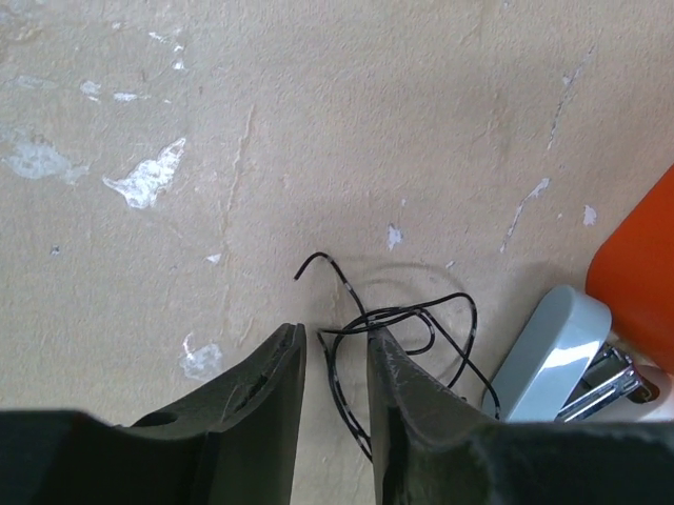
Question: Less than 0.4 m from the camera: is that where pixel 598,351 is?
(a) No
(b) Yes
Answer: (b) Yes

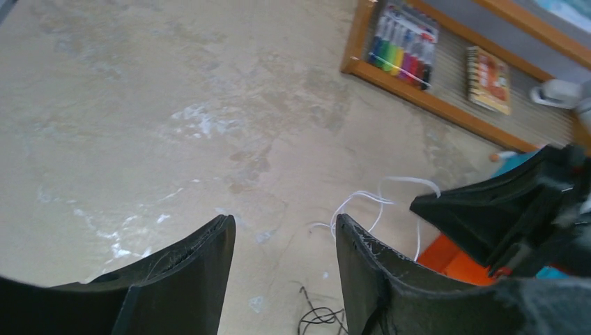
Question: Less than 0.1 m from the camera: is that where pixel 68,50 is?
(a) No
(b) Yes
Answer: (a) No

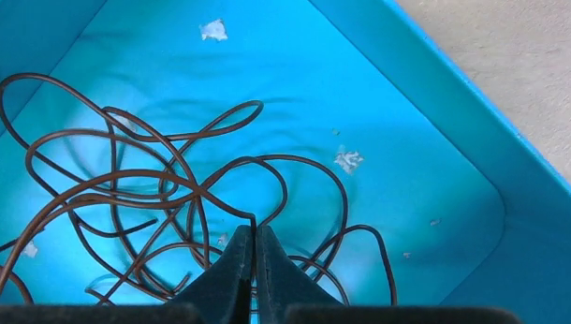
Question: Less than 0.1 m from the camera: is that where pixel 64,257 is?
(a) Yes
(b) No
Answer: (b) No

